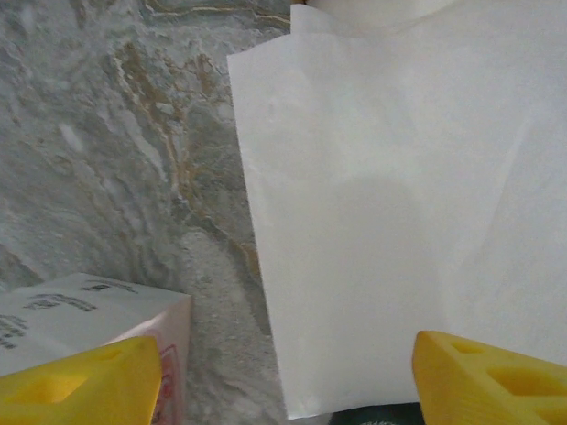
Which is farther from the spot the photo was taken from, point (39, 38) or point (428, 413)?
Point (39, 38) is deeper.

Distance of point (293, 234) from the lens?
Its depth is about 19.1 centimeters.

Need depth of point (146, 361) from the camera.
I'd estimate 8.6 centimeters.

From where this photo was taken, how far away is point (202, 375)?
The camera is 29.6 centimeters from point (202, 375).

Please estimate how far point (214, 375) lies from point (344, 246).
Close to 18.0 centimeters.

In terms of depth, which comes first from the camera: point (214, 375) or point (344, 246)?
Point (344, 246) is closer.

